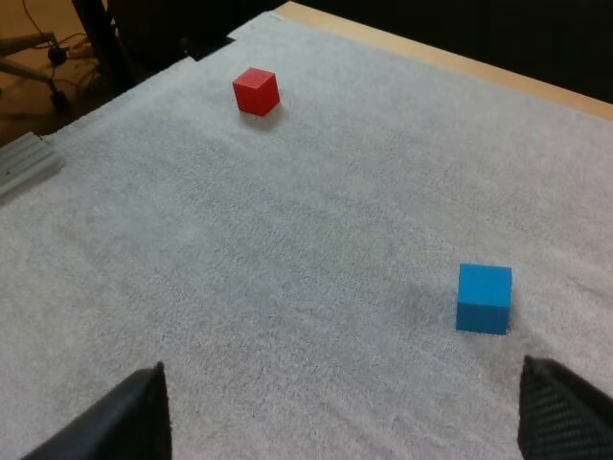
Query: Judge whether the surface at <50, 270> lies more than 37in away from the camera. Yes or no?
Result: No.
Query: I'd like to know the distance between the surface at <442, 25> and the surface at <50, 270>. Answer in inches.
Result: Approx. 27.0in.
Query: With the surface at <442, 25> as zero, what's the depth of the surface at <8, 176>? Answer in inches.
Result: Approx. -9.8in.
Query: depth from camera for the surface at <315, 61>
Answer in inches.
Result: Approx. 31.5in.
